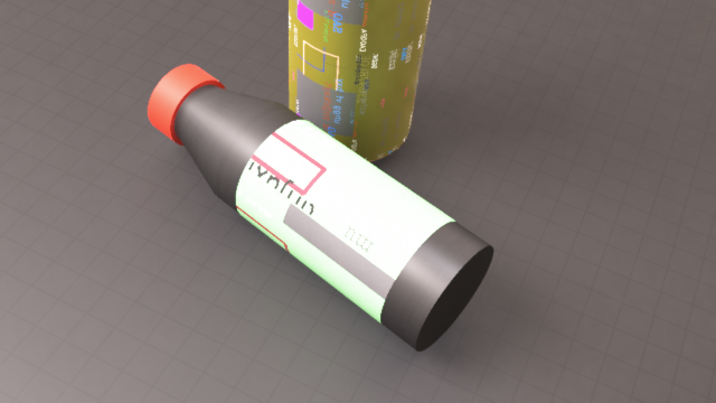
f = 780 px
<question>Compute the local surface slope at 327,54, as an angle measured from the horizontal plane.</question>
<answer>Approximately 90 degrees</answer>
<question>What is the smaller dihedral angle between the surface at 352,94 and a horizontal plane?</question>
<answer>Approximately 90 degrees</answer>
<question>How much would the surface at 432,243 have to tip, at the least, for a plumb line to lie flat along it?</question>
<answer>Approximately 86 degrees</answer>
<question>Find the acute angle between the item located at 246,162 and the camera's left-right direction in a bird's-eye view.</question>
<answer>Approximately 41 degrees</answer>
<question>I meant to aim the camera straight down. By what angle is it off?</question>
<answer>Approximately 39 degrees</answer>
